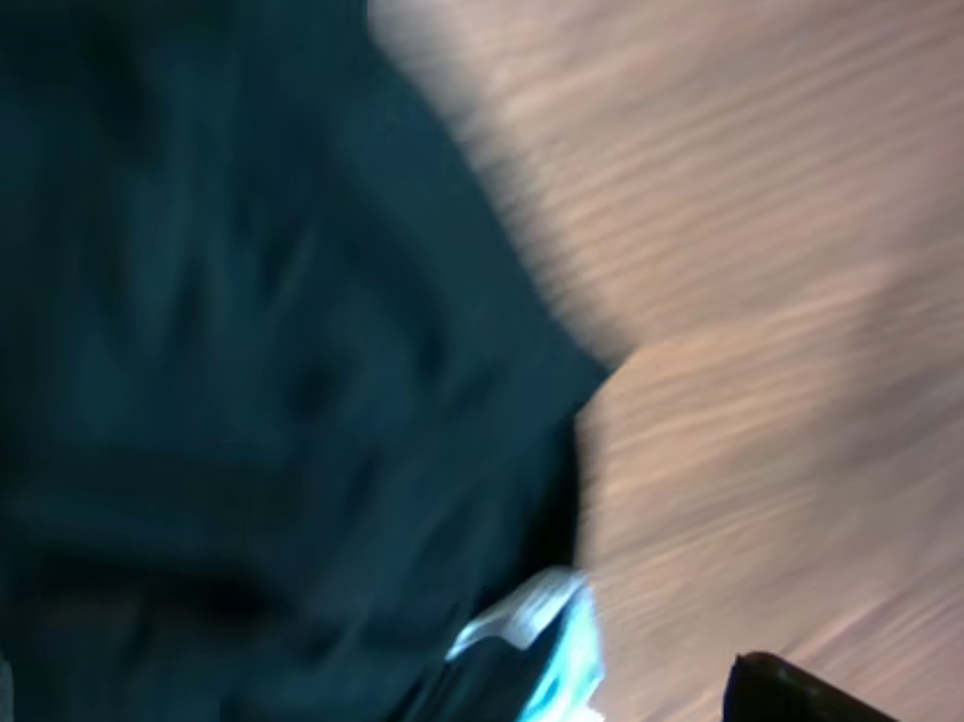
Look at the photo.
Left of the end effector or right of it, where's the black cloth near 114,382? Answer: left
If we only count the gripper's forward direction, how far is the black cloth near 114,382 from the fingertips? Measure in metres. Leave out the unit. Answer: 0.128
